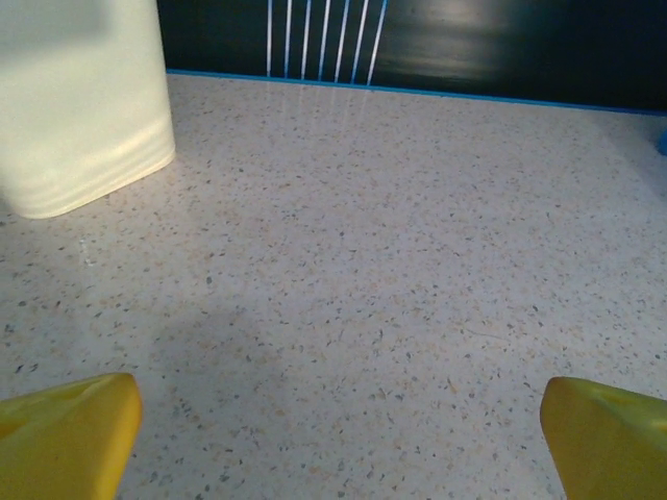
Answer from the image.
In camera coordinates, the point at (314, 252) has a depth of 27 cm.
In camera coordinates, the point at (184, 131) has a depth of 34 cm.
In camera coordinates, the point at (539, 174) has a depth of 37 cm.
In camera coordinates, the point at (440, 124) has a depth of 40 cm.
In camera coordinates, the point at (326, 340) has a depth of 23 cm.
In camera coordinates, the point at (463, 318) has a depth of 25 cm.
Relative to the camera, the point at (542, 114) sits at a depth of 44 cm.
